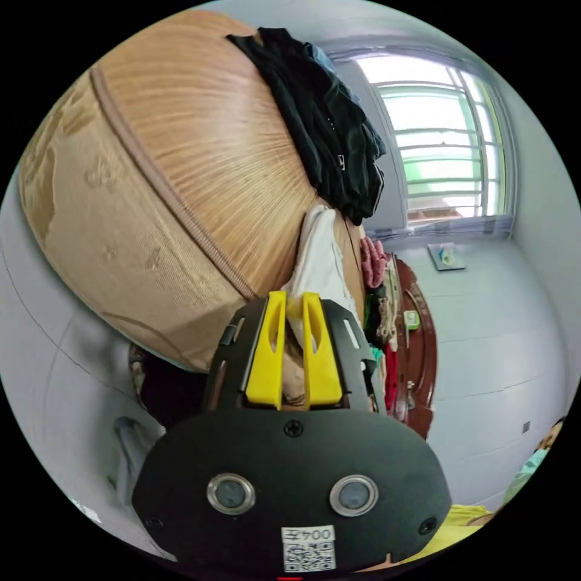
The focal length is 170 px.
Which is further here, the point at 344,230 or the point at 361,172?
the point at 344,230

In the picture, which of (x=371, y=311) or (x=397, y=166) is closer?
(x=371, y=311)

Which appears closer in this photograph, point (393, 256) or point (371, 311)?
point (371, 311)

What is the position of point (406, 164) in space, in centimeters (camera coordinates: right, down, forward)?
(197.7, -224.7, 201.2)

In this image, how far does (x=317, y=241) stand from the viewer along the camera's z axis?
354mm

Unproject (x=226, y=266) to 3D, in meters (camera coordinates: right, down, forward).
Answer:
(-0.085, -0.038, 0.211)

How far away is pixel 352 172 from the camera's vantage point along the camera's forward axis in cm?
68.8

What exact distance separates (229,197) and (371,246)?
164.3 centimetres

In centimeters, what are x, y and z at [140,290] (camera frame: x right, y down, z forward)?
(-16.7, -0.6, 14.5)

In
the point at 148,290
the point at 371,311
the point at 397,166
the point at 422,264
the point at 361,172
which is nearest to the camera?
the point at 148,290

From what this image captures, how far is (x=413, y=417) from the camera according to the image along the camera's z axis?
4.113 feet

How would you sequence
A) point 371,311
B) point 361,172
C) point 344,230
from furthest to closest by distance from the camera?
point 371,311, point 344,230, point 361,172

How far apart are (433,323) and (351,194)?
207.0 cm

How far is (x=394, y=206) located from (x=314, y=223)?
9.652ft

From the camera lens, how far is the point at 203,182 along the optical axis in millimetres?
174

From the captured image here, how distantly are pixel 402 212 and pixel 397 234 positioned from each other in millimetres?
442

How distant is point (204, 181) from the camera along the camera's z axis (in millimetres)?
177

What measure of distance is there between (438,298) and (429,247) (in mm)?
1125

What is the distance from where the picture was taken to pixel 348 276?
95.4cm

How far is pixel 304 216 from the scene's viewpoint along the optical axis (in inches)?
18.00

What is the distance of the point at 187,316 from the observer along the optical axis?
0.195 meters

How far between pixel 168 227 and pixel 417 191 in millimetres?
3708

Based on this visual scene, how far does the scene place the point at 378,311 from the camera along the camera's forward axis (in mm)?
1465
